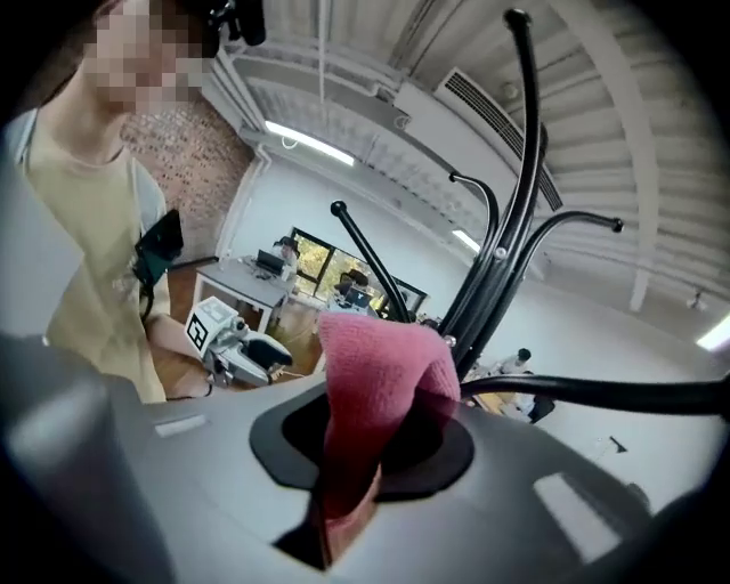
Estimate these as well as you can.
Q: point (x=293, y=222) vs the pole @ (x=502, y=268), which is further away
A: Point (x=293, y=222)
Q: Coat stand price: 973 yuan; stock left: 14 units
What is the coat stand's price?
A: 973 yuan
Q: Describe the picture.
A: A wide fisheye view of a bright indoor workspace shows a pink cloth close to the camera, a black rack with curved arms, a person in a yellow top on the left, and people at desks in the background.
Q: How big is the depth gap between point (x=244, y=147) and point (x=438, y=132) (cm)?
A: About 121cm
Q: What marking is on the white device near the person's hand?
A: A black-and-white square marker
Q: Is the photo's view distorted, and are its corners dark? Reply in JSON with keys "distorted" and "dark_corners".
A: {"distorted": true, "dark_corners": true}
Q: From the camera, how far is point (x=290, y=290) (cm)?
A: About 192cm
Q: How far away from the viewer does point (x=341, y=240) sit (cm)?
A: About 343cm
